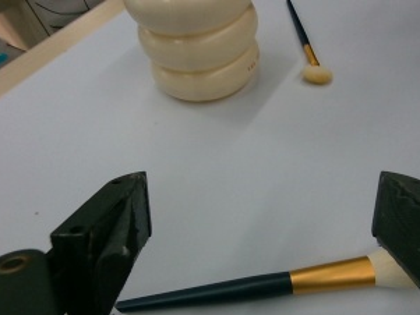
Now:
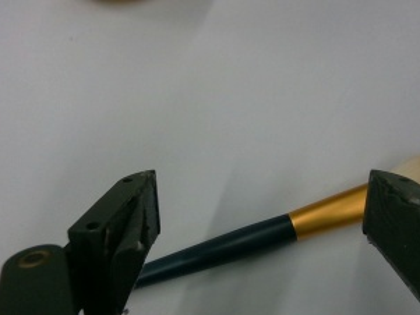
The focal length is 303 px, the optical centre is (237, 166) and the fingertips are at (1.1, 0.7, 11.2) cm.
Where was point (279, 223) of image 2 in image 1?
[279, 278]
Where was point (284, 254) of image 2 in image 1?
[280, 304]
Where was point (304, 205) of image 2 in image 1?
[303, 268]
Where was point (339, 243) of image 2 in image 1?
[327, 304]
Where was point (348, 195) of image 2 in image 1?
[337, 265]
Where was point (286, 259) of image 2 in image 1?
[281, 309]
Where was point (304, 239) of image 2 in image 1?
[299, 294]
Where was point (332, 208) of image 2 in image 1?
[323, 273]
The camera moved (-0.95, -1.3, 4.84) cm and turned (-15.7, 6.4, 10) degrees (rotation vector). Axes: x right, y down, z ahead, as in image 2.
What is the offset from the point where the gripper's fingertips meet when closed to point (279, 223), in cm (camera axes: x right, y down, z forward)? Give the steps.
In image 1: (279, 278)
Lens distortion: small
Corrected for the turn = (279, 278) rotated by (15.7, -6.4, -10) degrees = (254, 185)
Shift in y = 185 - 223 = -38 px
Pixels from centre = 185 - 166 = 19 px
Depth = (focal length * move down - pixels from centre * move ahead) / shift = (303 * (-1.3) - 19 * 4.84) / (-38) = (-393.9 - 91.96) / (-38) = -485.86 / (-38) = 12.8 cm
Right of the camera = (x - centre x) * depth / focal length = (279 - 237) * 12.8 / 303 = 1.8 cm
Down from the camera = (y - centre y) * depth / focal length = (223 - 166) * 12.8 / 303 = 2.4 cm
From the fingertips = (right, down, depth) - fingertips = (1.8, 2.4, 12.8) - (1.1, 0.7, 11.2) = (0.7, 1.7, 1.6) cm
Is that point where the fingertips would close? no
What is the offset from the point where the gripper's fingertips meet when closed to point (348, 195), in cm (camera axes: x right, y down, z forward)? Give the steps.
In image 1: (337, 265)
Lens distortion: small
Corrected for the turn = (337, 265) rotated by (15.7, -6.4, -10) degrees = (305, 163)
Shift in x = 305 - 348 = -43 px
Pixels from centre = 305 - 237 = 68 px
Depth = (focal length * move right - pixels from centre * move ahead) / shift = (303 * (-0.95) - 68 * 4.84) / (-43) = (-287.85 - 329.12) / (-43) = -616.97 / (-43) = 14.3 cm
Right of the camera = (x - centre x) * depth / focal length = (348 - 237) * 14.3 / 303 = 5.2 cm
Down from the camera = (y - centre y) * depth / focal length = (195 - 166) * 14.3 / 303 = 1.4 cm
From the fingertips = (right, down, depth) - fingertips = (5.2, 1.4, 14.3) - (1.1, 0.7, 11.2) = (4.1, 0.7, 3.1) cm
Is that point where the fingertips would close? no
